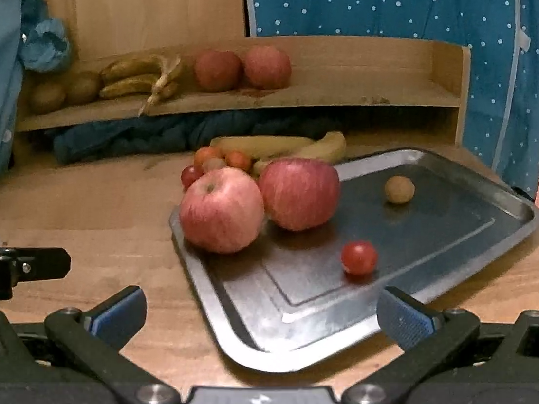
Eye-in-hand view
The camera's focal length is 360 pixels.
Query: If the robot was trying to centre the cherry tomato seen at x=359, y=256, did its aim overshoot to the right?
A. no B. yes
Result: A. no
Query: Which half of the photo would a careless crop have to discard to lose the cherry tomato seen at x=359, y=256, left or right?
A. left B. right
Result: B. right
